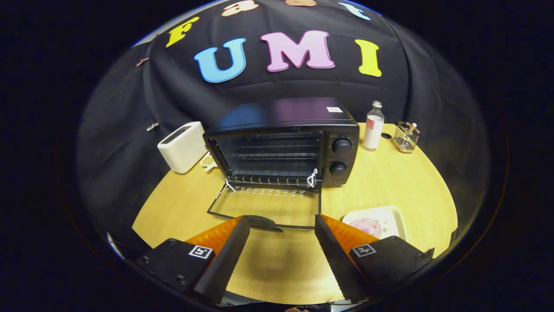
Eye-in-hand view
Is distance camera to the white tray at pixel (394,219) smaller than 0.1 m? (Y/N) N
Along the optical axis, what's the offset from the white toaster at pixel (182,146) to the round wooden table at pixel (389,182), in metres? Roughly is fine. About -0.13 m
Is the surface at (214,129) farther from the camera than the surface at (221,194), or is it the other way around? The surface at (221,194)
